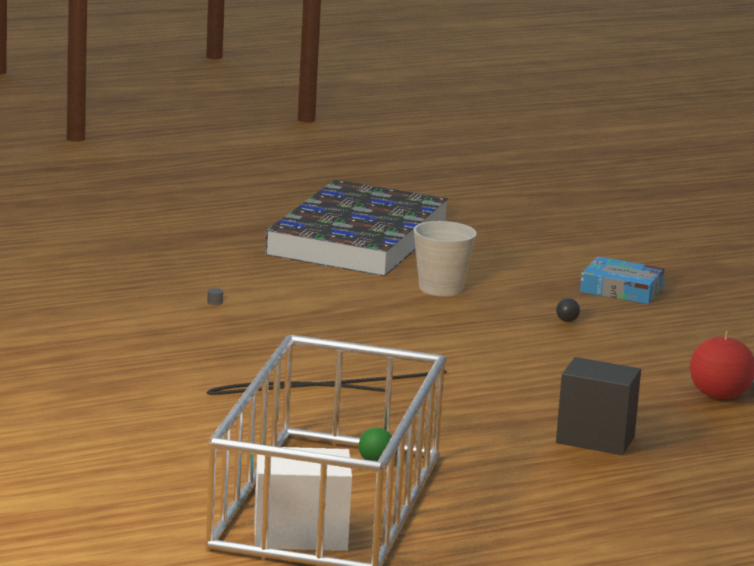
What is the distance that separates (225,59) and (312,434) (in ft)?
5.224

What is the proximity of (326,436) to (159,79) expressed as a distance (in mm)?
1468

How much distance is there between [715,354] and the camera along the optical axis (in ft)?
9.655

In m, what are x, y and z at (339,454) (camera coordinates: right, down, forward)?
(-0.038, 0.174, 2.561)

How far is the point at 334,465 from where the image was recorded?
246.2 centimetres

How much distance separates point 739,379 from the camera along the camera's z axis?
2.941m

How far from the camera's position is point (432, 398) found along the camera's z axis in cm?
268.8

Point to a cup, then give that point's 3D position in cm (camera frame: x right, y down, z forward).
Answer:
[443, 256], at (8.5, -3.4, 322.4)

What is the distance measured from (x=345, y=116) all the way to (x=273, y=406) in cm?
132.0

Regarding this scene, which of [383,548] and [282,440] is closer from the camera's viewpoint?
[383,548]

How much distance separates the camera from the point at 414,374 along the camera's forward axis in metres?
2.985

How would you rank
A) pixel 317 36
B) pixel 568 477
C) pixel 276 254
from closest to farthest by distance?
pixel 568 477, pixel 276 254, pixel 317 36

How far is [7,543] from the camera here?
8.261ft

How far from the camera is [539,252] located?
3432 millimetres

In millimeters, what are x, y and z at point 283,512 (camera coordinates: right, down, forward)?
(-93, 229, 2525)

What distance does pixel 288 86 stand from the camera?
4.139m

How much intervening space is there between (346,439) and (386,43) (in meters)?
1.753

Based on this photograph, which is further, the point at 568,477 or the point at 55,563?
the point at 568,477
